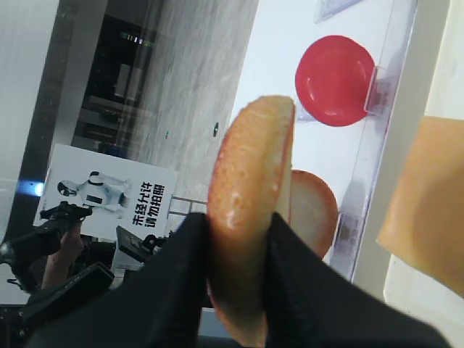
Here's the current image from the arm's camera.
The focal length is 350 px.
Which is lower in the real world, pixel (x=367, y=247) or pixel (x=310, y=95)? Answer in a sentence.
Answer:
The one that's lower is pixel (x=367, y=247).
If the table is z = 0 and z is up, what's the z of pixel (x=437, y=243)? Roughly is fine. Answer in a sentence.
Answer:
Pixel (x=437, y=243) is 0.05 meters above the table.
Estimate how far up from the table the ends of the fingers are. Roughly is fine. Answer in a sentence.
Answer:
The tool tip's height over the table is 0.18 meters.
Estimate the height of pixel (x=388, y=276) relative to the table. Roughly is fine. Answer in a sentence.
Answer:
Relative to the table, the height of pixel (x=388, y=276) is 0.00 meters.
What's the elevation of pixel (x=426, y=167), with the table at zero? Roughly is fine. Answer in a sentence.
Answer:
Relative to the table, the height of pixel (x=426, y=167) is 0.05 meters.
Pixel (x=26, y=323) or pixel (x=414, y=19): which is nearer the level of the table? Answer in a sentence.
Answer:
The one that's lower is pixel (x=414, y=19).
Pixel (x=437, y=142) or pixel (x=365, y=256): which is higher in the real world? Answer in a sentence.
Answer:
The one that's higher is pixel (x=437, y=142).
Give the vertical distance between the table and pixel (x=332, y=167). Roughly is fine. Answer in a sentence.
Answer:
Pixel (x=332, y=167) is 0.00 meters above the table.
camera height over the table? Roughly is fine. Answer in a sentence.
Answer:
The camera is 0.22 meters above the table.
